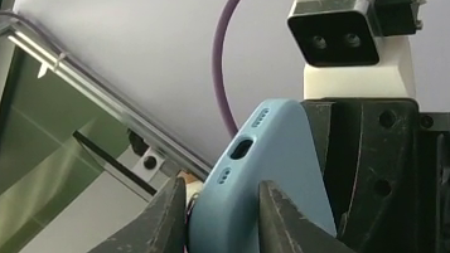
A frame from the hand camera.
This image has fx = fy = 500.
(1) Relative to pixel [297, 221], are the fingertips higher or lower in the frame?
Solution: Higher.
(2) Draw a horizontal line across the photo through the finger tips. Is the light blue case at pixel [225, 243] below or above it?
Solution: Below.
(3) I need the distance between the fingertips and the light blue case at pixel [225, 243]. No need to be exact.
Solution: Approximately 2 cm.
